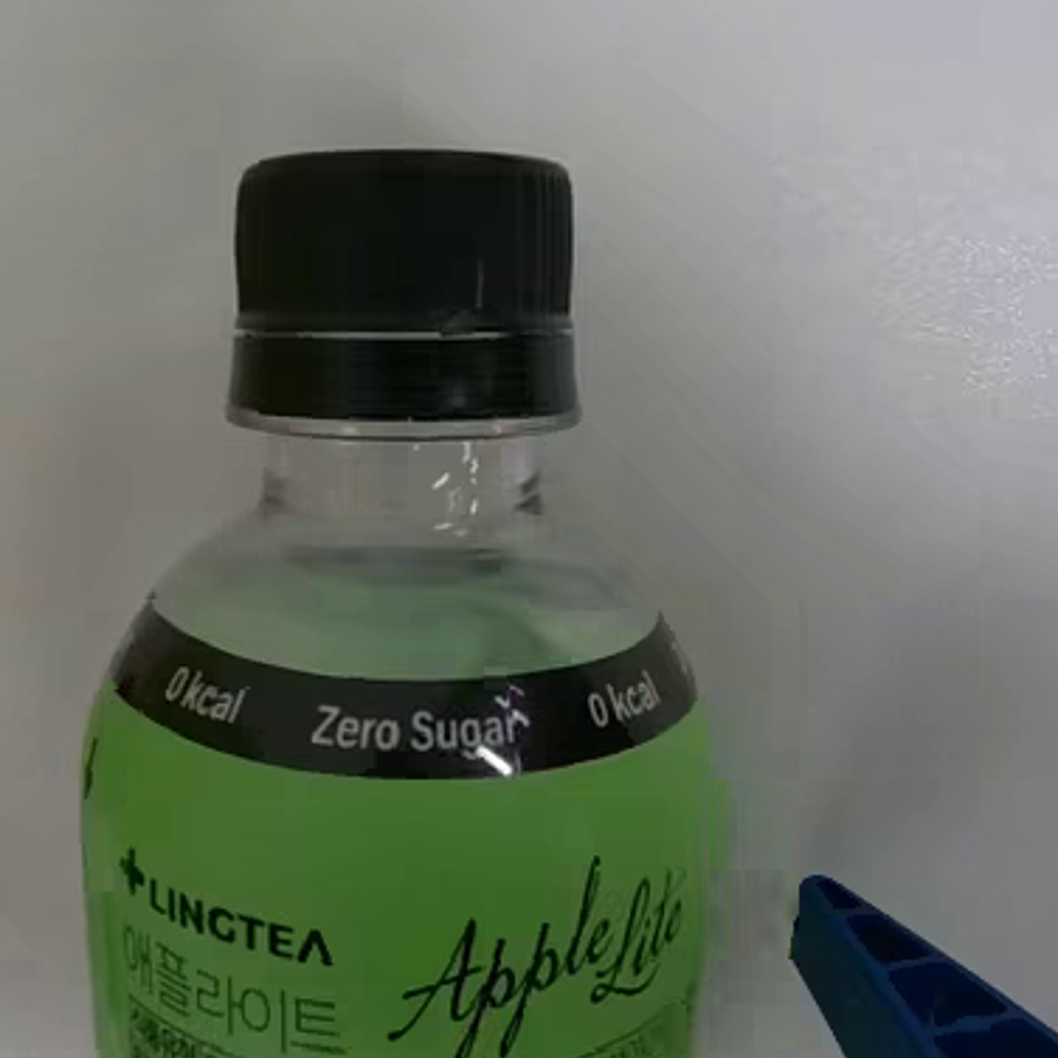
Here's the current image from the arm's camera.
Operator: If a printed copy of the photo were rotated by 180 degrees once, where would the black cap at [367, 282] be, left or right?
a. left b. right
Robot: b.
Operator: Ranking the objects by how close they appear to the image's bottom edge, closest first, does the black cap at [367, 282] rank above the bottle at [395, 870]?
a. no b. yes
Robot: a.
